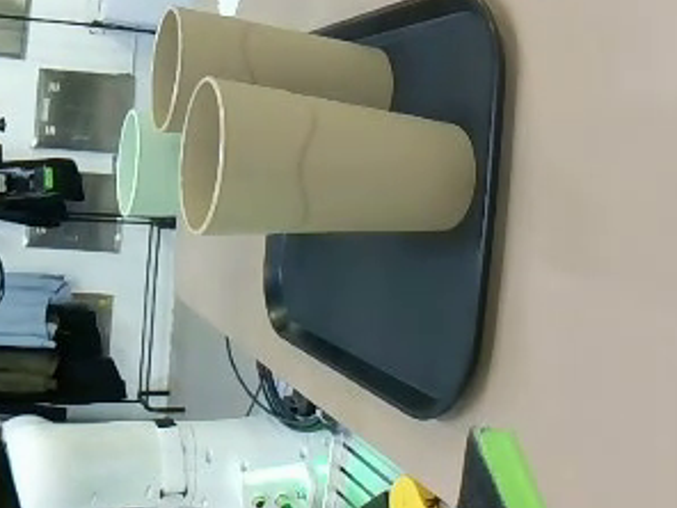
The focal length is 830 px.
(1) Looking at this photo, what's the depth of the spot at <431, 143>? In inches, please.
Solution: 18.6
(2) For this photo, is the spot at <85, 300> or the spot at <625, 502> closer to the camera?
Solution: spot at <625, 502>
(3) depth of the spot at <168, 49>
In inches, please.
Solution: 22.3
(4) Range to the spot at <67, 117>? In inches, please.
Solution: 156.8
